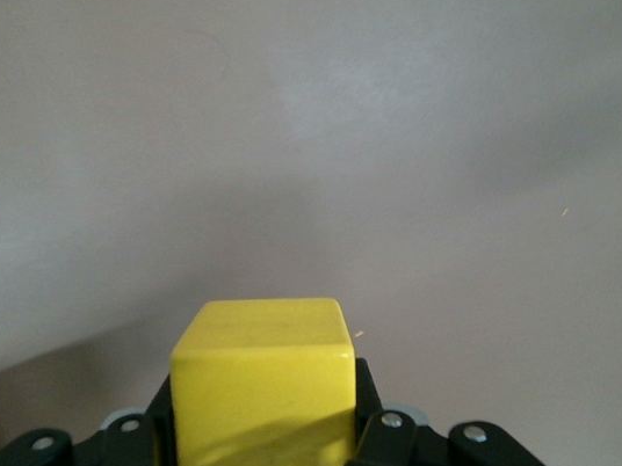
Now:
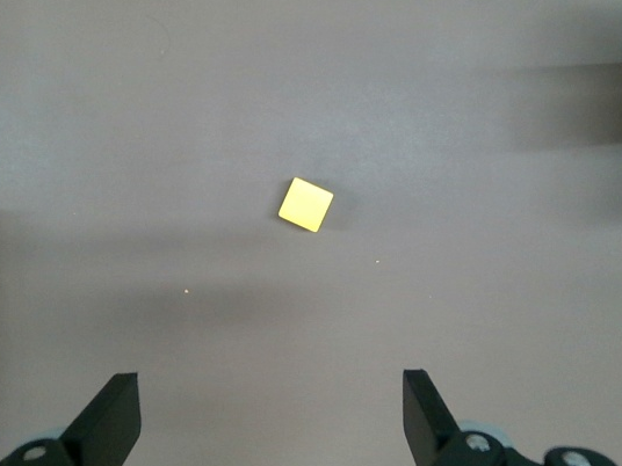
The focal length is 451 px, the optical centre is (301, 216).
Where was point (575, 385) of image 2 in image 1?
out of view
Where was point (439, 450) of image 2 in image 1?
on the gripper
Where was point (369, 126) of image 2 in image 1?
[501, 60]
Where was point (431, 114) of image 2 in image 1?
[569, 14]
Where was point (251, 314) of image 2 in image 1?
[440, 332]
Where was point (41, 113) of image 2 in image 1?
[104, 202]
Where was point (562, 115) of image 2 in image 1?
out of view
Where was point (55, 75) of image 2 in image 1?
[102, 152]
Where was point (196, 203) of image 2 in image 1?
[330, 233]
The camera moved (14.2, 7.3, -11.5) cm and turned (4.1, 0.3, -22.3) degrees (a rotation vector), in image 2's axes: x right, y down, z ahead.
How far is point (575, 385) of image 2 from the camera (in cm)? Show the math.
Match in image 1: out of view, so can't triangulate
Depth: about 57.1 cm
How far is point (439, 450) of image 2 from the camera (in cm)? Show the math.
Match in image 1: it moves with the camera, so can't triangulate
Depth: about 11.2 cm
